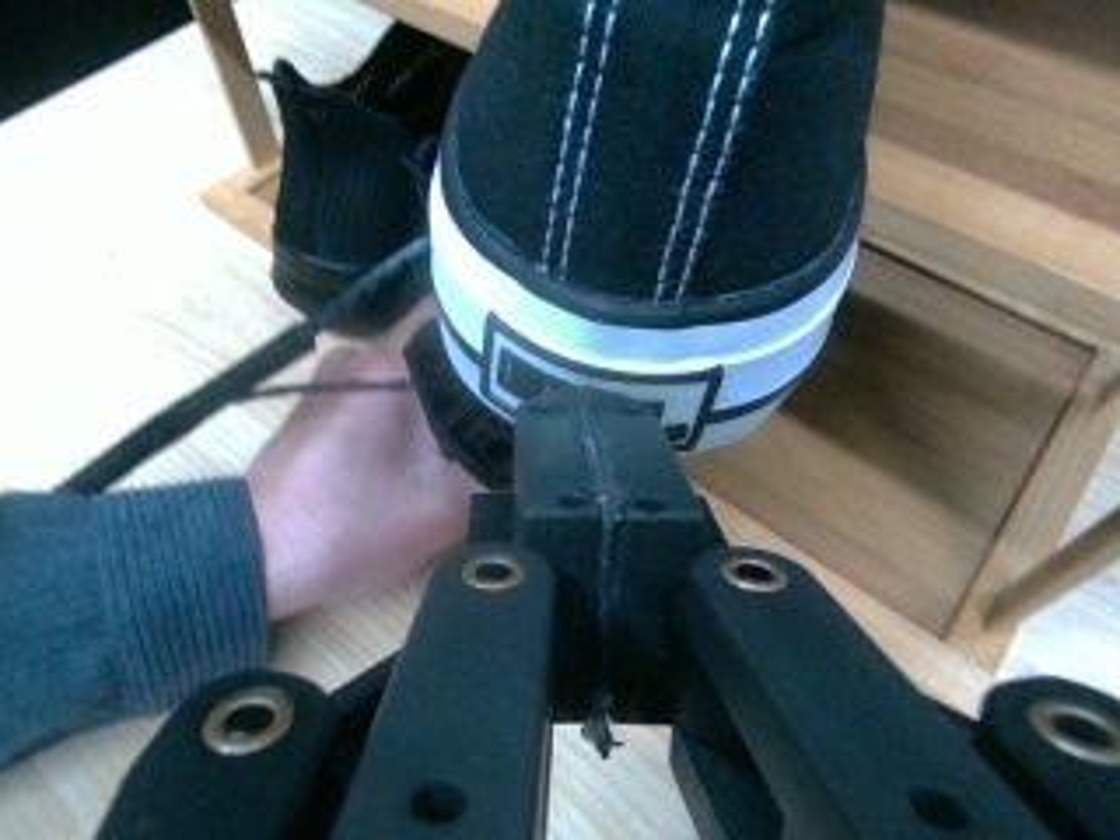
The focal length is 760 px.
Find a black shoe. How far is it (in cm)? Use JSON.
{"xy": [649, 176], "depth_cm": 12.1}
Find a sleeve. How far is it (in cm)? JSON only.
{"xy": [1, 621], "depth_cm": 21.6}
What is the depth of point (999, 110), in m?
0.191
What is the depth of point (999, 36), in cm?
21.0
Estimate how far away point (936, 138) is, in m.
0.186
